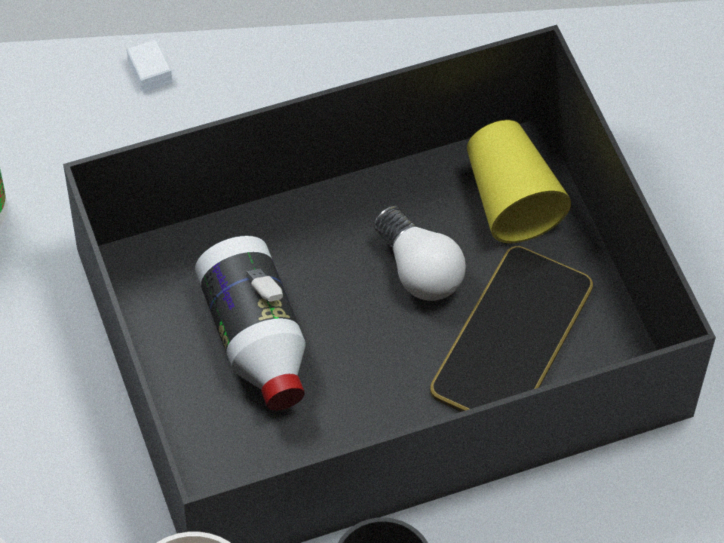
What depth does the camera see the bottle located at column 253, row 320 at? Round it. Say it as you would aloud. One hundred seventy-six centimetres.
Estimate how far from the lens the bulb located at column 421, row 256 is. Round it. Say it as you would aloud. One hundred eighty centimetres.
Tell me the distance between the camera and the cup located at column 515, row 183. Round it. Say it as you would aloud. One hundred eighty-two centimetres.
Along the viewing direction, how far away is the phone located at column 512, row 331? Round it. Say it as you would aloud. One hundred eighty-two centimetres.
